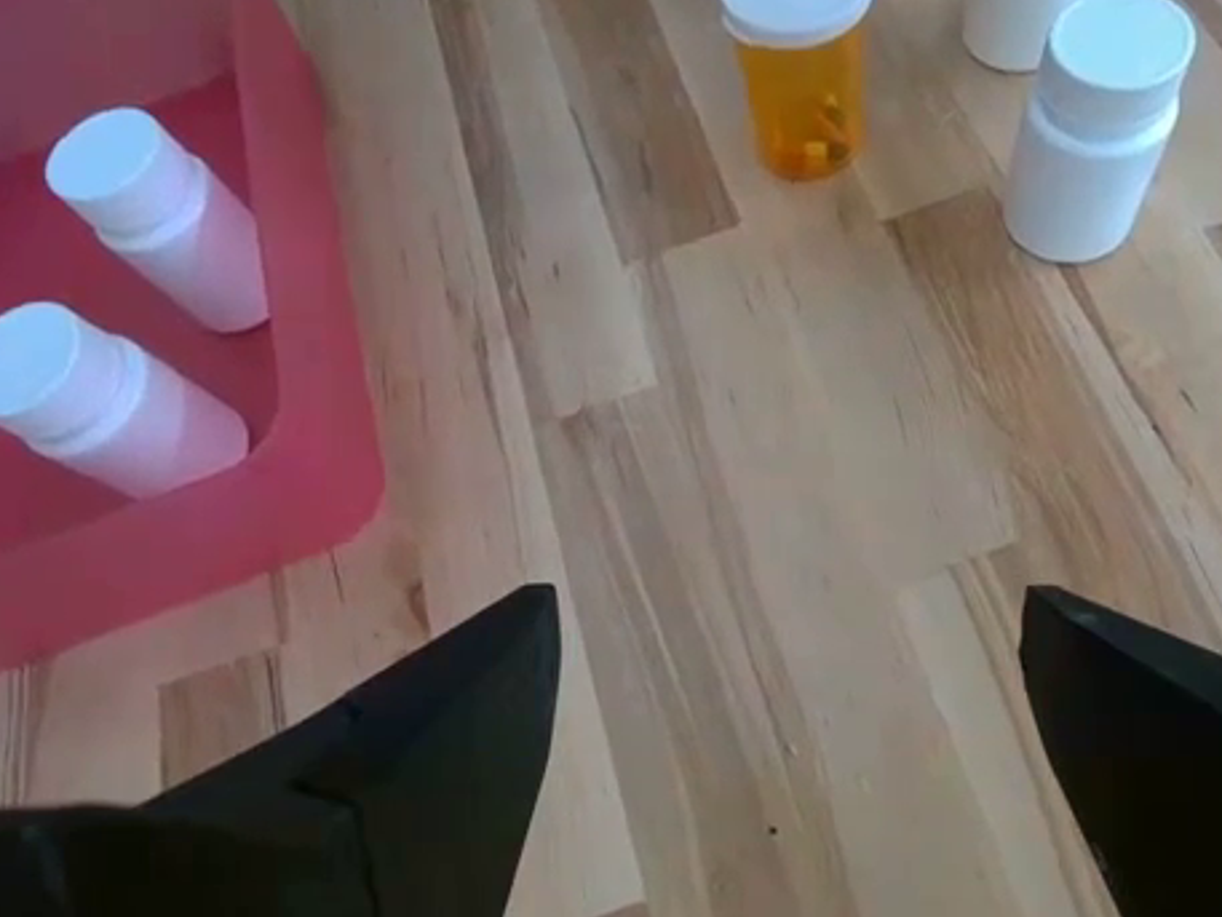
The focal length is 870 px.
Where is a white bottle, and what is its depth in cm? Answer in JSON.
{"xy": [161, 212], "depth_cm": 26.4}
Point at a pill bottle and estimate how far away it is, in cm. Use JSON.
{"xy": [60, 383], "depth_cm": 22.4}
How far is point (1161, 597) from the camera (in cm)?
23.0
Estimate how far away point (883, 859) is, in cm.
21.6
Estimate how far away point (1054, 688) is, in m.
0.097
